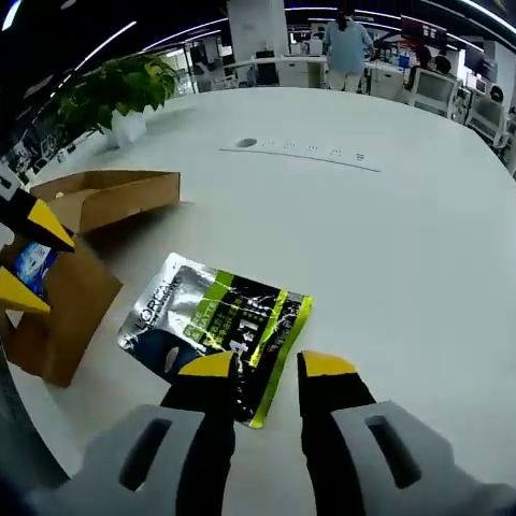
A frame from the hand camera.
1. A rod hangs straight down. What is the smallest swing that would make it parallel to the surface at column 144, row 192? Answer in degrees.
9°
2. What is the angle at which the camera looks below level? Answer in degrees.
53°
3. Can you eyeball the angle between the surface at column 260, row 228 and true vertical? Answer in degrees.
90°
